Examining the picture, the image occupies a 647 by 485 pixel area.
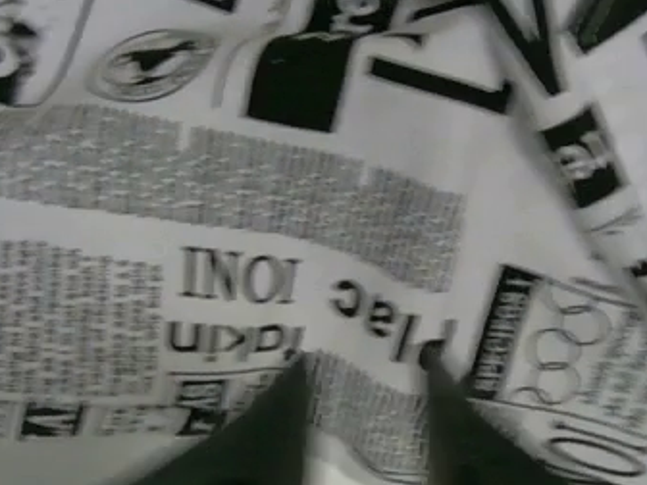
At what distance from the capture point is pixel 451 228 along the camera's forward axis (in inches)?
10.82

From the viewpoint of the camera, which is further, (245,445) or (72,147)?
(72,147)

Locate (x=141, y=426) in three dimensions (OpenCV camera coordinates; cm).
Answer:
(-6.7, 6.8, 28.6)

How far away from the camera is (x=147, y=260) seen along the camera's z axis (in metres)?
0.277

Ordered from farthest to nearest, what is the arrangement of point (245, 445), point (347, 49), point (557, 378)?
1. point (557, 378)
2. point (347, 49)
3. point (245, 445)

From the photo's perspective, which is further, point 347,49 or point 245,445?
point 347,49

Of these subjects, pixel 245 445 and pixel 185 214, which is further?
pixel 185 214

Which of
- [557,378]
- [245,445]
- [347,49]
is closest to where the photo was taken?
[245,445]

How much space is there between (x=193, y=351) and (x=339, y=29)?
0.131m

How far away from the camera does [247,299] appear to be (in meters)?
0.287

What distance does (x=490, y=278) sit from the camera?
0.286 meters

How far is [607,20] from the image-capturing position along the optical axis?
25.2 centimetres

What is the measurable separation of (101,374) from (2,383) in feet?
0.103

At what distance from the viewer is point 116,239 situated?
0.275 meters

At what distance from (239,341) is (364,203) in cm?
7.0

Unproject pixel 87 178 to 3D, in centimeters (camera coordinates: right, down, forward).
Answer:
(-8.1, -2.2, 27.2)

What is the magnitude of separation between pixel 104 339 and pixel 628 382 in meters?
0.206

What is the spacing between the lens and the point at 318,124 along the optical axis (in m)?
0.267

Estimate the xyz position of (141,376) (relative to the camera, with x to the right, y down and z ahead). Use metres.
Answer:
(-0.064, 0.048, 0.277)

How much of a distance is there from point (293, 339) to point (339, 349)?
19mm

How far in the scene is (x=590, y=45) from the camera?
25.2cm

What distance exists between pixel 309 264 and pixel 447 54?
0.094 metres

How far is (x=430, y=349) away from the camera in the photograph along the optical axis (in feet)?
0.945
